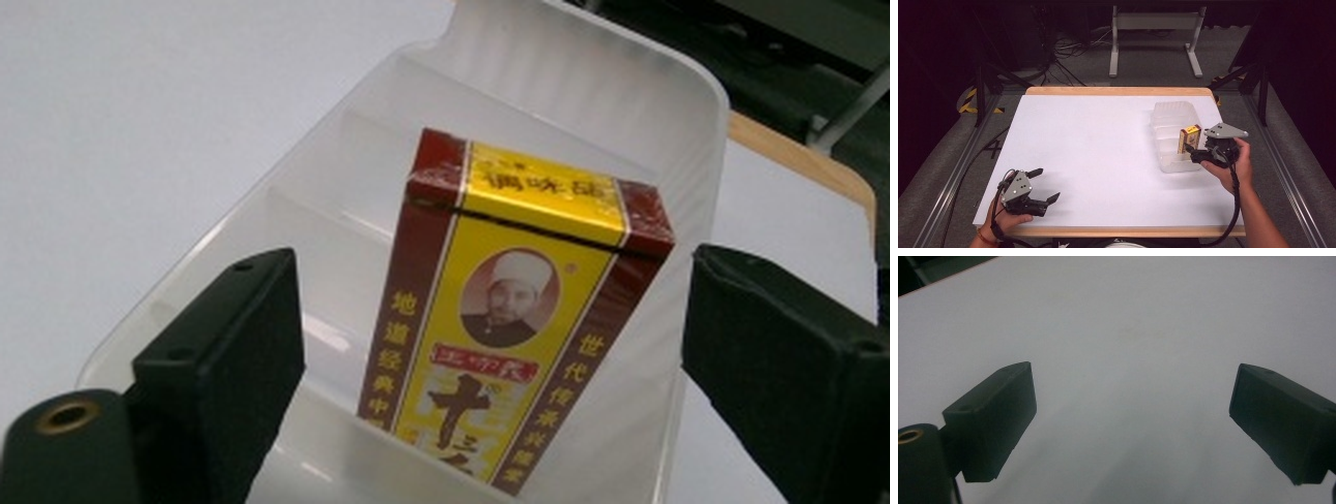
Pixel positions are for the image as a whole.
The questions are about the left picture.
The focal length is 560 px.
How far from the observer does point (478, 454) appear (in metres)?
0.173

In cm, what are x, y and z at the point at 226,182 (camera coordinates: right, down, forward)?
(-10.4, -3.3, 26.5)

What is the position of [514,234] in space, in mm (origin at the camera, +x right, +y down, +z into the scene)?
(15, -4, 120)

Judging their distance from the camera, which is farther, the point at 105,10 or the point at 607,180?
the point at 105,10

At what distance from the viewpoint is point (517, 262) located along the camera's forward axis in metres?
0.125

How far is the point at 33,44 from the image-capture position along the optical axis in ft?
0.947

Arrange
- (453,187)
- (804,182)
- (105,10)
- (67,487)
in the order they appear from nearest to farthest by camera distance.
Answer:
1. (67,487)
2. (453,187)
3. (105,10)
4. (804,182)

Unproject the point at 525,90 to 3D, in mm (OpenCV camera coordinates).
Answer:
(40, -80, 273)

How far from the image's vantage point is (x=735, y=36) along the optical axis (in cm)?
184.4

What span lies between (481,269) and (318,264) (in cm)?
9.8

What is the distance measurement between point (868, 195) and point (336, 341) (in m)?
0.403

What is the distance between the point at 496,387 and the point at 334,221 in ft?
0.259

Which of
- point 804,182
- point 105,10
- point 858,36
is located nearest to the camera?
point 105,10

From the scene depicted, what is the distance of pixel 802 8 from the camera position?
55.27 inches

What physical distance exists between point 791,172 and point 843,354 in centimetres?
36.2

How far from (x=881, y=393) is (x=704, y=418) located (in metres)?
0.202

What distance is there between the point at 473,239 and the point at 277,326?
50mm

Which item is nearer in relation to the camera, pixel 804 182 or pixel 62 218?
pixel 62 218

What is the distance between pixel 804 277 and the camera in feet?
1.020

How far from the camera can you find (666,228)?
0.121 meters

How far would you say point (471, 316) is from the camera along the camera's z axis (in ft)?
0.448

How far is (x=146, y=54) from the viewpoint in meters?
0.302

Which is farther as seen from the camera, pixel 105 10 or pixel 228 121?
pixel 105 10
